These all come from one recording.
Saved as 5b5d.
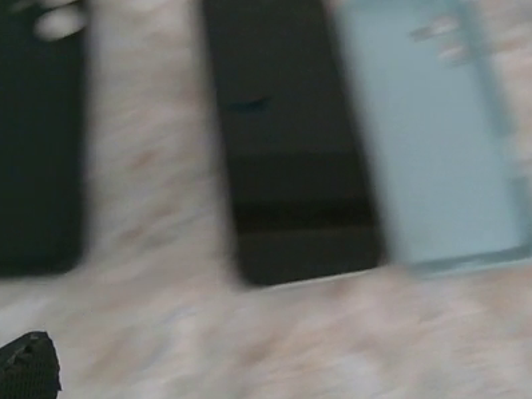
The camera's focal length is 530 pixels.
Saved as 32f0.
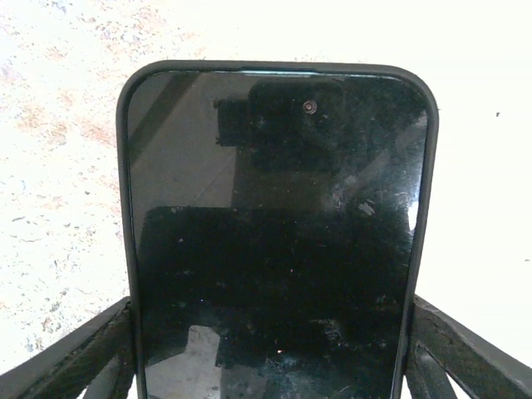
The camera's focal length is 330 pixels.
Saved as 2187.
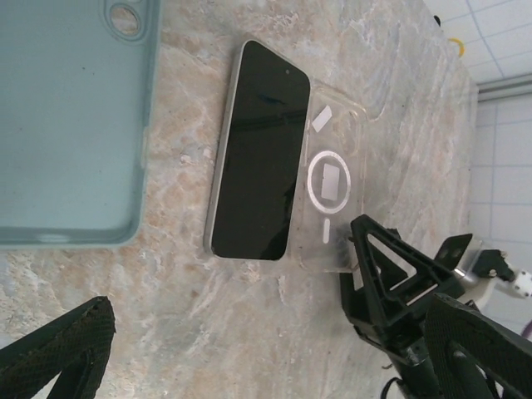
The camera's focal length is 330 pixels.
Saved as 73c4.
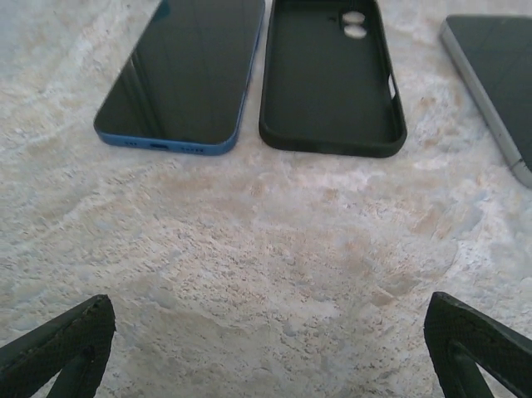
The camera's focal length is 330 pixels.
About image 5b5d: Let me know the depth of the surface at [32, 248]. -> 20.9 centimetres
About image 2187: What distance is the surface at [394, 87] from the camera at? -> 38.2 centimetres
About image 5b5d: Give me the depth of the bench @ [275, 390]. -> 20.8 centimetres
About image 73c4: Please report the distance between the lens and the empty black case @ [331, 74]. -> 18.9 centimetres
